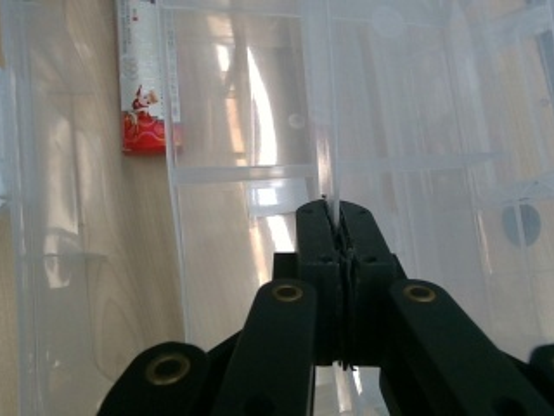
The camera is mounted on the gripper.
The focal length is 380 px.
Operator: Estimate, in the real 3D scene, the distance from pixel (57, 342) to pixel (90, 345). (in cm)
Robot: 1.9 cm
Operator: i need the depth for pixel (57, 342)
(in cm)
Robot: 24.3 cm
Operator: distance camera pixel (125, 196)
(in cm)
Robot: 28.2 cm
